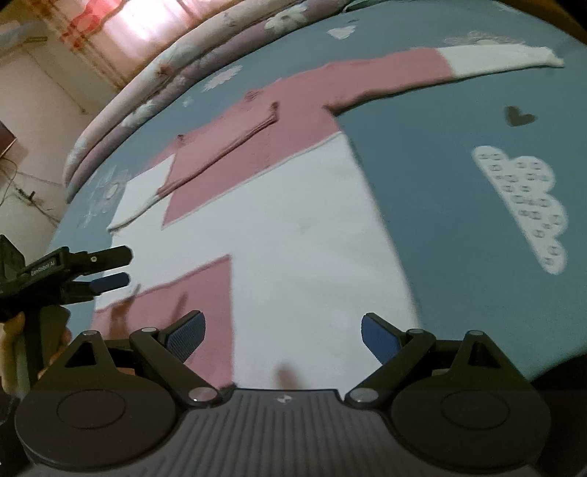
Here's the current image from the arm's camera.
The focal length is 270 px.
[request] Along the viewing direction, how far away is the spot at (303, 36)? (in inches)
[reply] ~24.8 in
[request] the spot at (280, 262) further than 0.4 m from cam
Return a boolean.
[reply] False
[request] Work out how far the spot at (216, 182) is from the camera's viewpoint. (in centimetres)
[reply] ~35.9 cm
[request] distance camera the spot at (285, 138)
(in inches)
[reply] ~12.9 in
